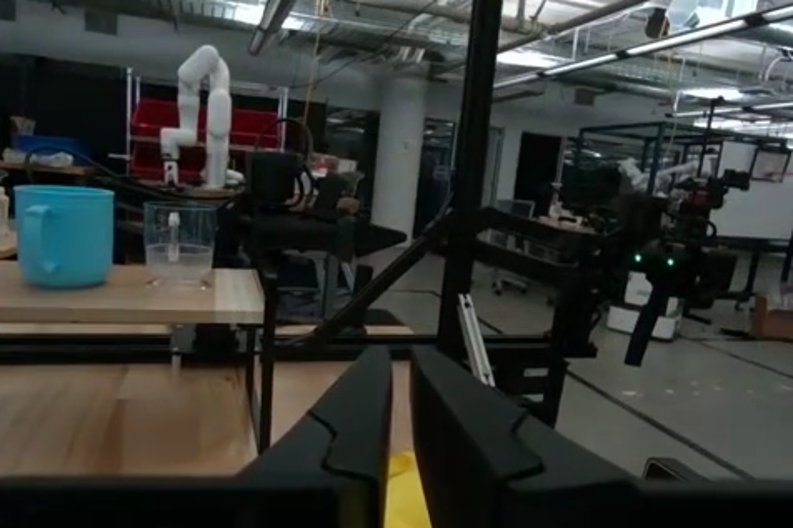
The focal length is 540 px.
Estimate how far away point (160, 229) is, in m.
0.57
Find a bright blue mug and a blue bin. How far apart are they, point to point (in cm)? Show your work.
Bright blue mug: pixel (62, 212), depth ≈ 48.2 cm
Blue bin: pixel (29, 142), depth ≈ 374.1 cm
Gap in the image plane ≈ 223.8 cm
Depth gap = 374.1 − 48.2 = 325.9 cm
Total distance = √(gap in the image plane² + depth gap²) = √(223.8² + 325.9²) = 395.3 cm
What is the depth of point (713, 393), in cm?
293.7
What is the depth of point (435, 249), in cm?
86.9
